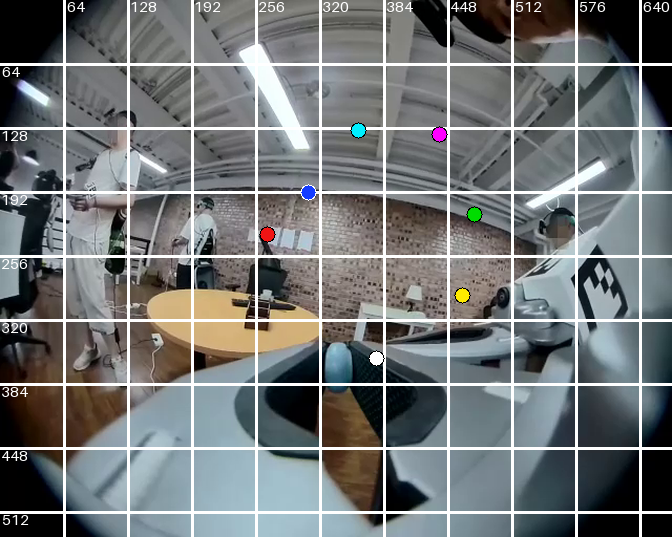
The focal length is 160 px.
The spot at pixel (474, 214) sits seven feet from the camera.
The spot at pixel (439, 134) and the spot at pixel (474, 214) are five feet apart.
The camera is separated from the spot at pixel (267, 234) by eight feet.
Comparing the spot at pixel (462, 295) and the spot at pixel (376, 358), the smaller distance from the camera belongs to the spot at pixel (376, 358).
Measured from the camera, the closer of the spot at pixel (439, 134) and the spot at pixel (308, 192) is the spot at pixel (439, 134).
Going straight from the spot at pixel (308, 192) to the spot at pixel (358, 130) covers four feet.
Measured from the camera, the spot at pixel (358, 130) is six feet away.
